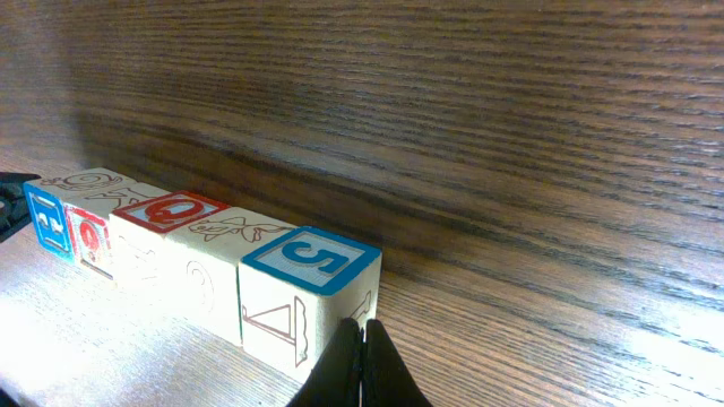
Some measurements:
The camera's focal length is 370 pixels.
<question>Of the point at (x=132, y=137) and the point at (x=137, y=387), which sits deeper in the scene?</question>
<answer>The point at (x=137, y=387)</answer>
<question>Distance to the point at (x=260, y=363) exceeds distance to the point at (x=276, y=312) by how much in centimetres?</question>
<answer>Around 6.0 cm</answer>
<question>Measure the straight-line distance from the point at (x=276, y=312) to the point at (x=277, y=384). Answer in centimetres.</question>
<answer>Around 7.7 cm</answer>
